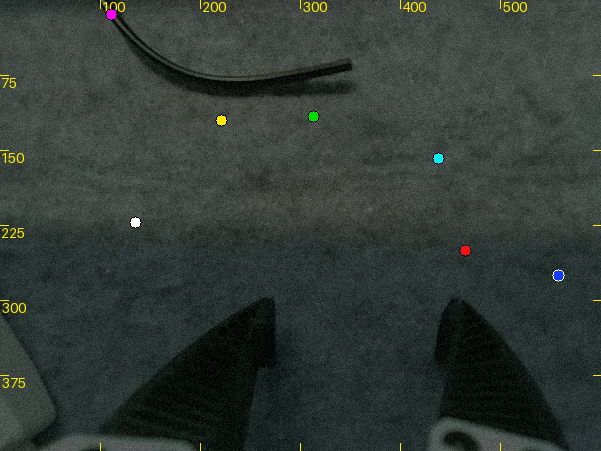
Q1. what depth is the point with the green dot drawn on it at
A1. 141 mm.

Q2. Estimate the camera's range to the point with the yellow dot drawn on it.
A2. 144 mm.

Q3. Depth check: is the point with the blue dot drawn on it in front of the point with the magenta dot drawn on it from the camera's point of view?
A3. Yes.

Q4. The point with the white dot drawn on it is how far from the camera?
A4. 141 mm.

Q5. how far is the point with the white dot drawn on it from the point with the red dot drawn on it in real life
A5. 107 mm.

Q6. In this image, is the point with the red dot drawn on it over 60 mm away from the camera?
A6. Yes.

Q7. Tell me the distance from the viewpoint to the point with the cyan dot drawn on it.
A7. 135 mm.

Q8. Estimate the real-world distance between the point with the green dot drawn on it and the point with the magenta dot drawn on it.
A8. 80 mm.

